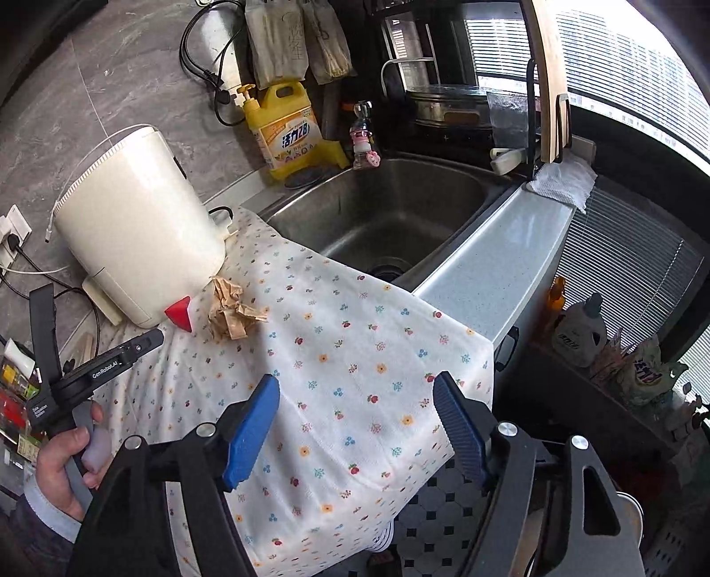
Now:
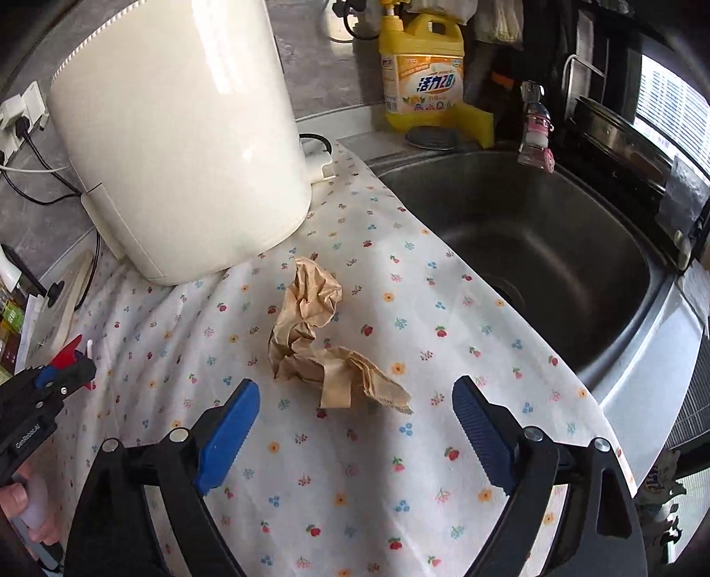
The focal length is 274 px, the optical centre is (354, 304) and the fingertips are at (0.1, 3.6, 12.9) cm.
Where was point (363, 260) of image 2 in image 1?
[250, 270]
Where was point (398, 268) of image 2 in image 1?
[268, 267]
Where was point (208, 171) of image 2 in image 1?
[160, 249]
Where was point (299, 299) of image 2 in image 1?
[220, 299]
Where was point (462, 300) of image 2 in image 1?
[304, 269]
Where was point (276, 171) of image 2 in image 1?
[197, 239]
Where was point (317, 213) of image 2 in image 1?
[230, 256]
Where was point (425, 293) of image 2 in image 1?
[283, 273]
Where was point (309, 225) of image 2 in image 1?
[226, 264]
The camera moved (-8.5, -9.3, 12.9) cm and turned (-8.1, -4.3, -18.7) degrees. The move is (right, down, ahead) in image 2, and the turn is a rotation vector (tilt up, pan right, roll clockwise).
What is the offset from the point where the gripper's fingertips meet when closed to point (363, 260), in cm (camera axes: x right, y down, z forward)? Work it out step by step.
Match in image 1: (250, 270)
Lens distortion: too large to triangulate
Depth by eye: about 19.4 cm
Right of the camera = (x - centre x) * depth / focal length = (363 - 354) * 19.4 / 274 = 0.6 cm
Down from the camera = (y - centre y) * depth / focal length = (260 - 304) * 19.4 / 274 = -3.1 cm
From the fingertips = (right, down, depth) - fingertips = (0.6, -3.1, 19.4) - (0.1, 3.6, 12.9) = (0.5, -6.7, 6.5) cm
Would closing now pinch that exact spot? no
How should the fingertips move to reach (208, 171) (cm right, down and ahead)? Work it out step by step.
Match in image 1: (160, 249)
Lens distortion: too large to triangulate
Depth by eye: about 15.4 cm
Right of the camera: about -10.2 cm
Down from the camera: about -9.2 cm
From the fingertips = (right, down, depth) - fingertips = (-10.2, -9.2, 15.4) - (0.1, 3.6, 12.9) = (-10.3, -12.8, 2.5) cm
Would closing now pinch that exact spot? no
